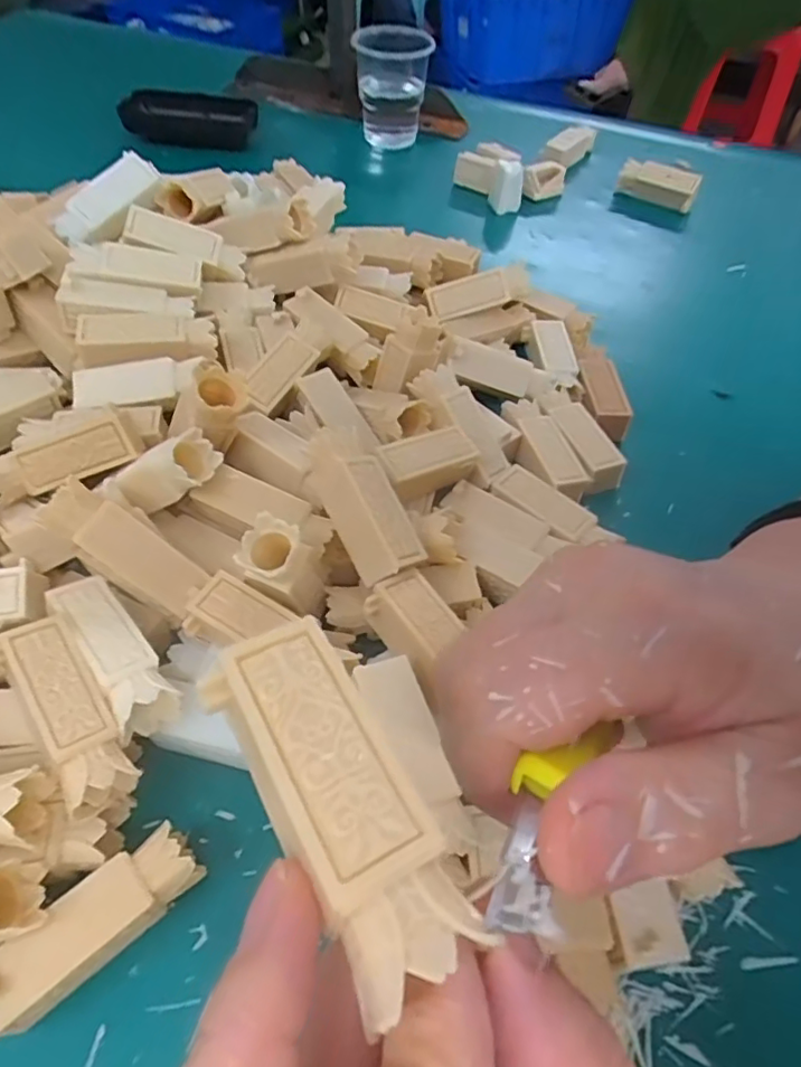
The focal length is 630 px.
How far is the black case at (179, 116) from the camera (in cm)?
54.5
